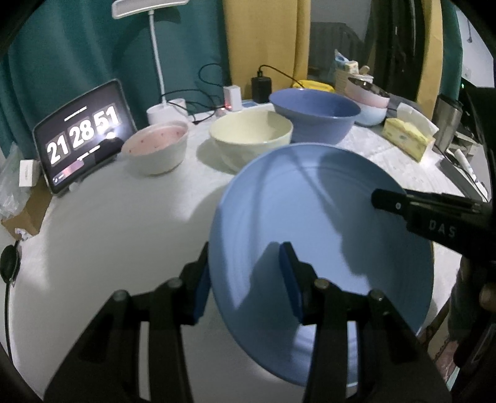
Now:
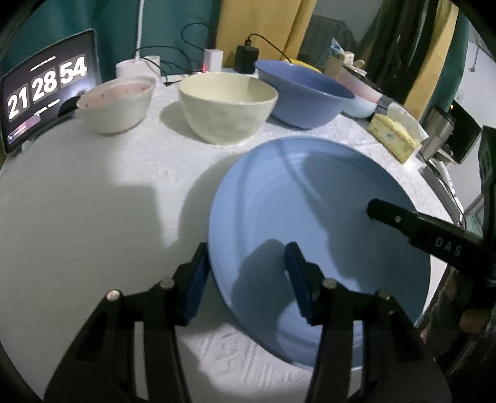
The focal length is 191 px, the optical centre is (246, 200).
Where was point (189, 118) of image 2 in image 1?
[223, 157]
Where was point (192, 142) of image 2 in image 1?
[229, 176]
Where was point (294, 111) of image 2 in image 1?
[310, 136]
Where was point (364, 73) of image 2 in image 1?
[371, 79]
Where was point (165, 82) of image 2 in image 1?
[194, 121]
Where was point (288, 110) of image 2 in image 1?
[306, 136]
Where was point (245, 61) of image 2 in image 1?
[261, 90]
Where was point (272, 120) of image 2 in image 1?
hidden
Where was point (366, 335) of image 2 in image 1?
on the gripper
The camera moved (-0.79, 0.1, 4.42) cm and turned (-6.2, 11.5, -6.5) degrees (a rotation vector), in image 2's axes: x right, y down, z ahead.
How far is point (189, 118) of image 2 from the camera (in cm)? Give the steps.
Match in image 1: (223, 157)
Lens distortion: too large to triangulate
Depth by eye ≈ 19.3 cm
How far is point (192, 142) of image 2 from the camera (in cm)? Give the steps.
Match in image 1: (229, 176)
Lens distortion: small
Corrected for the turn = (229, 176) rotated by (6.2, -11.5, 6.5) degrees = (193, 149)
Shift in y = 149 − 142 = 7 px, too small to triangulate
Depth by eye ≈ 21.9 cm
